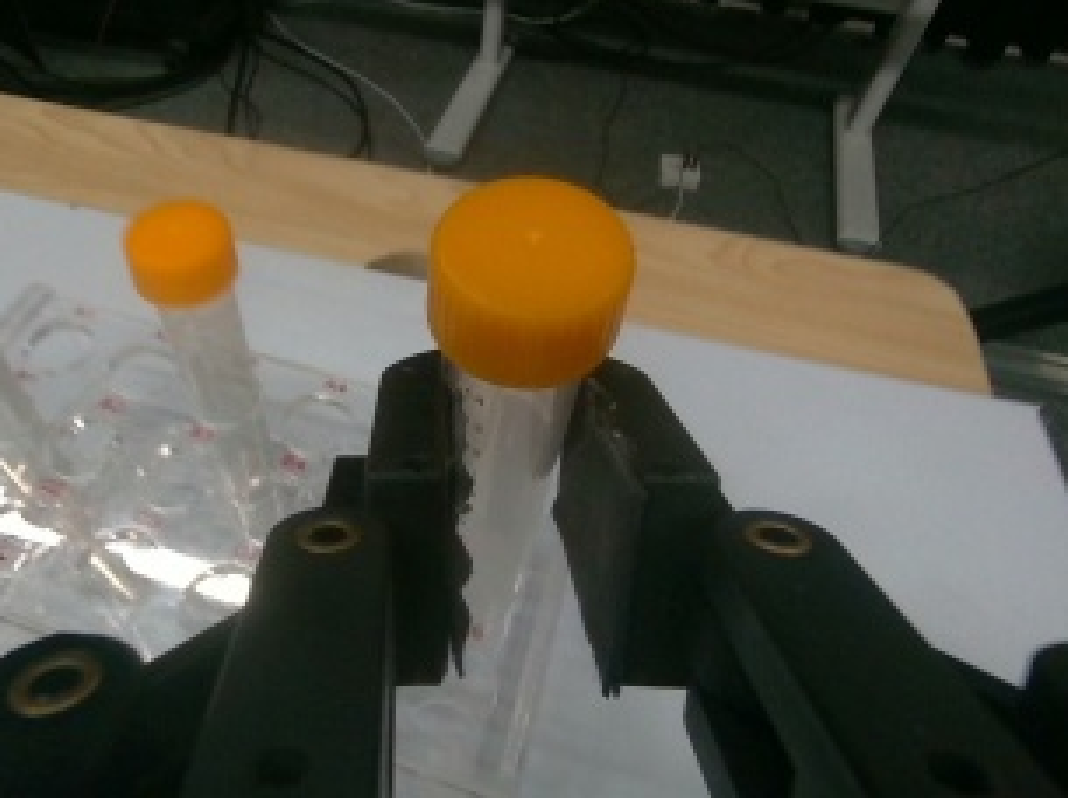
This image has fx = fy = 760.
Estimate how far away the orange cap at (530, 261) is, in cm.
6.6
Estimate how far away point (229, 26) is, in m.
1.585
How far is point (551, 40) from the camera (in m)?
1.726
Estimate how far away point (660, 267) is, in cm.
35.7
